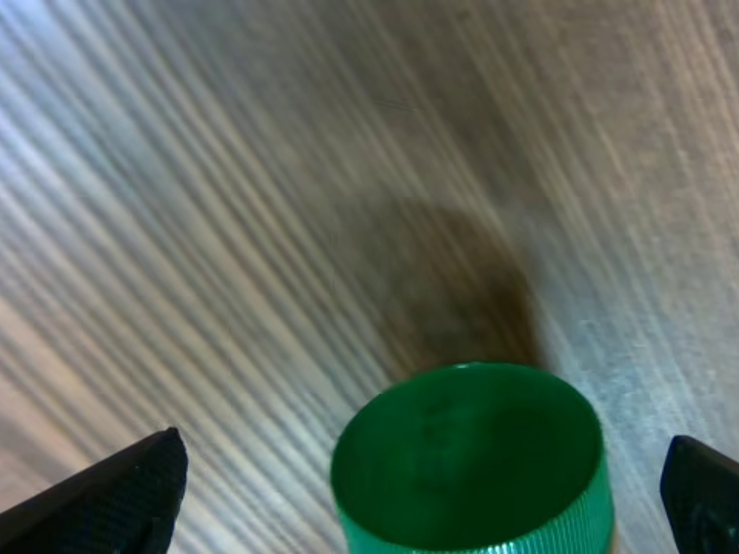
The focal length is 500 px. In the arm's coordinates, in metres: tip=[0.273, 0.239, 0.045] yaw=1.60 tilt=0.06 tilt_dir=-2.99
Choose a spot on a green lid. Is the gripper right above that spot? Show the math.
Green lid: pixel (470, 454)
Going straight down, the gripper lands at: (425, 325)
Error right in the image ≈ 0.011 m
Error up in the image ≈ -0.012 m
Image right, in the arm's axes = (cos(yaw), sin(yaw)) = (cos(1.60), sin(1.60)) = (-0.029, 1.000)
Image up, in the arm's axes = (-sin(yaw), cos(yaw)) = (-1.000, -0.029)
Move = error right × image right + error up × image up = 0.011 × (-0.029, 1.000) + (-0.012) × (-1.000, -0.029) = (0.012, 0.011) m
New position = tip + move = (0.273, 0.239) + (0.012, 0.011) = (0.285, 0.250) m
Distance to move = √(0.012² + 0.011²) = 0.016 m
Lined up (within 0.02 m)? 0.016 < 0.02, so yes
